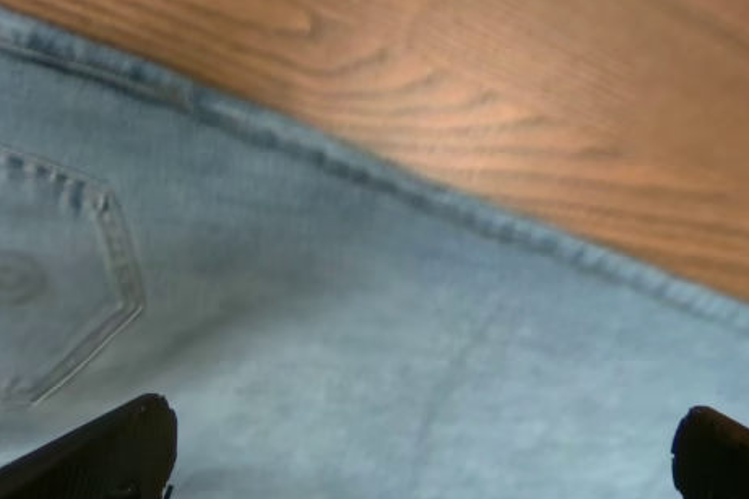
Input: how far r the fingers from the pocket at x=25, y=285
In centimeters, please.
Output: Approx. 24.8 cm
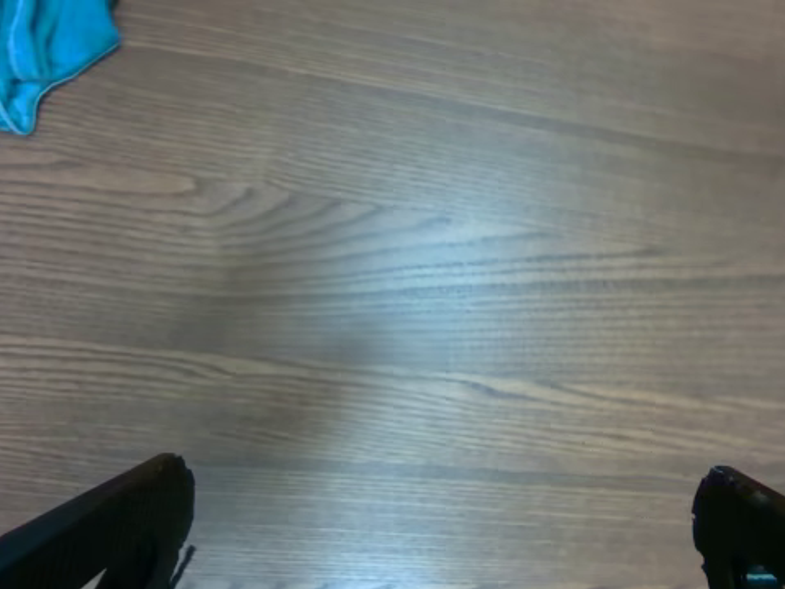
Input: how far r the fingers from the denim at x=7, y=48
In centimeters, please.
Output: Approx. 40.1 cm
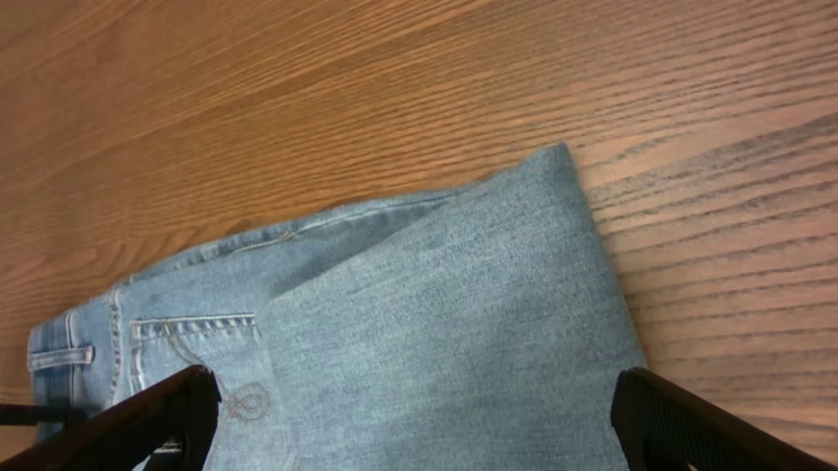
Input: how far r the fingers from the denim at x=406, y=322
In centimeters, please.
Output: Approx. 12.6 cm
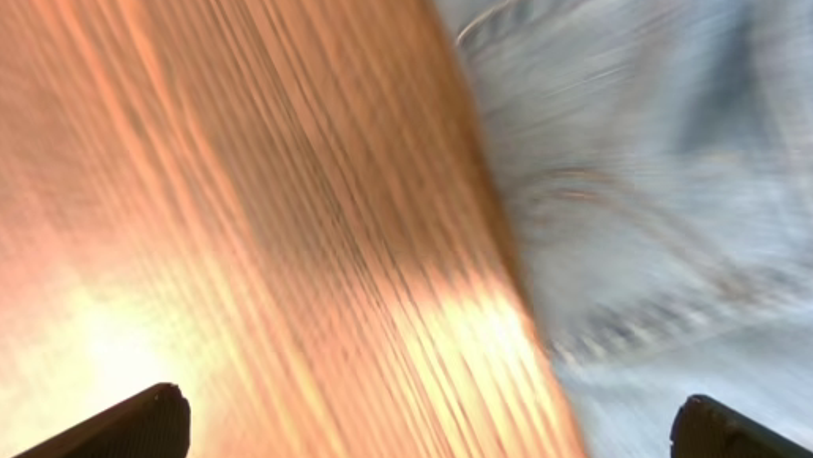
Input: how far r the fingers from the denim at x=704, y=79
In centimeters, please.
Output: Approx. 18.3 cm
